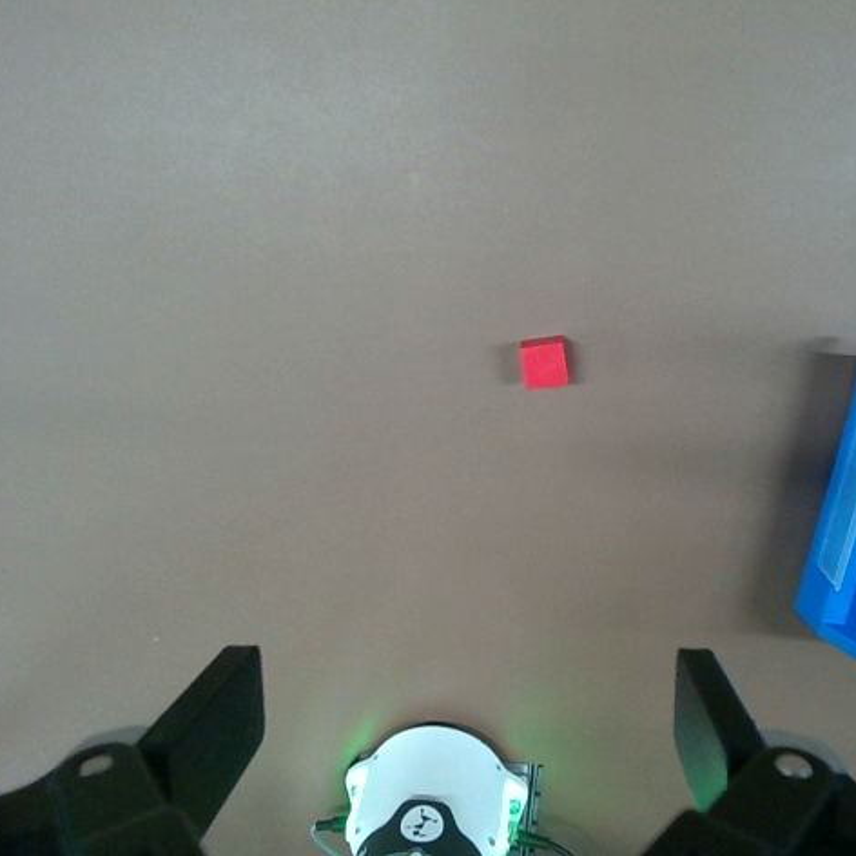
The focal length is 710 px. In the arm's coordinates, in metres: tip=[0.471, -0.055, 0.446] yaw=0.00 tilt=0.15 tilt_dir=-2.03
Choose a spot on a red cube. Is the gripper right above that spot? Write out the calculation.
Red cube: pixel (543, 356)
Where the gripper would land: (536, 391)
Offset right in the image: about 0.005 m
Offset up in the image: about 0.029 m
Image right, in the arm's axes = (cos(yaw), sin(yaw)) = (cos(0.00), sin(0.00)) = (1.000, 0.000)
Image up, in the arm's axes = (-sin(yaw), cos(yaw)) = (0.000, 1.000)
Move = offset right * image right + offset up * image up = 0.005 * (1.000, 0.000) + 0.029 * (0.000, 1.000) = (0.005, 0.029) m
Target = tip + move = (0.471, -0.055) + (0.005, 0.029) = (0.476, -0.026) m
Distance to move = sqrt(0.005^2 + 0.029^2) = 0.029 m
Lined up (within 0.02 m)? 0.029 >= 0.02, so no
